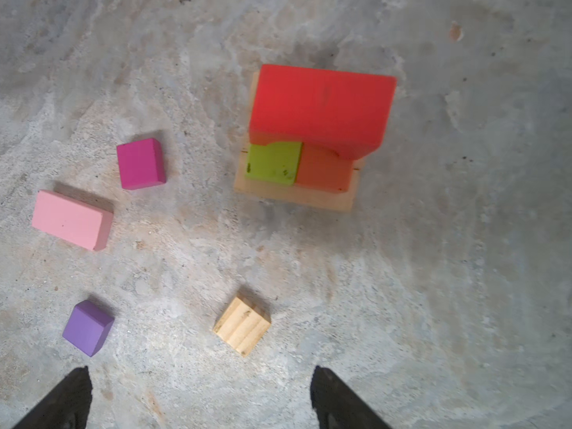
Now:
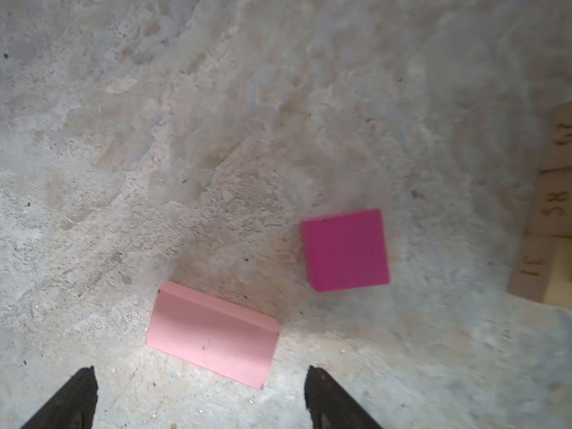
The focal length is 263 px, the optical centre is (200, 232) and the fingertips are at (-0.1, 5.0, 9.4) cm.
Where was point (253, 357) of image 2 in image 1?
[89, 229]
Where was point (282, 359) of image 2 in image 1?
[117, 239]
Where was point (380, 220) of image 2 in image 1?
[157, 144]
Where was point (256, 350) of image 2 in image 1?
[91, 225]
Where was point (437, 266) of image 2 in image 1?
[198, 177]
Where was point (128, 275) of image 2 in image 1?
[30, 189]
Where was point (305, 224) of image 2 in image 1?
[118, 147]
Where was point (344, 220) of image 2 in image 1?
[136, 143]
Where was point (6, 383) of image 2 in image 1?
out of view
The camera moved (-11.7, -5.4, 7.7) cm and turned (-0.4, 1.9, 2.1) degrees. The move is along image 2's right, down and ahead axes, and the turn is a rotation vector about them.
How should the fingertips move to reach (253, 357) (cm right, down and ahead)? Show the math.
In image 1: (89, 229)
Lens distortion: small
Without the rotation = (89, 229) rotated by (0.4, -1.9, -2.1) degrees = (79, 231)
Shift in x = 79 - 253 = -174 px
Pixels from centre = 79 - 200 = -121 px
Depth = (focal length * move right - pixels from centre * move ahead) / shift = (263 * (-11.7) - (-121) * 7.7) / (-174) = (-3077.1 - (-931.7)) / (-174) = -2145.4 / (-174) = 12.3 cm
Right of the camera ≈ 2.5 cm
Down from the camera ≈ 5.5 cm
From the fingertips = (right, down, depth) - fingertips = (2.5, 5.5, 12.3) - (-0.1, 5.0, 9.4) = (2.6, 0.5, 2.9) cm
Between the fingers? no
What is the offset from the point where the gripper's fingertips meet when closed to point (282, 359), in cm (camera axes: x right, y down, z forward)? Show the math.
In image 1: (117, 239)
Lens distortion: small
Without the rotation = (117, 239) rotated by (0.4, -1.9, -2.1) degrees = (108, 240)
Shift in x = 108 - 282 = -174 px
Pixels from centre = 108 - 200 = -92 px
Depth = (focal length * move right - pixels from centre * move ahead) / shift = (263 * (-11.7) - (-92) * 7.7) / (-174) = (-3077.1 - (-708.4)) / (-174) = -2368.7 / (-174) = 13.6 cm
Right of the camera ≈ 4.3 cm
Down from the camera ≈ 6.1 cm
From the fingertips = (right, down, depth) - fingertips = (4.3, 6.1, 13.6) - (-0.1, 5.0, 9.4) = (4.4, 1.1, 4.2) cm
Between the fingers? no
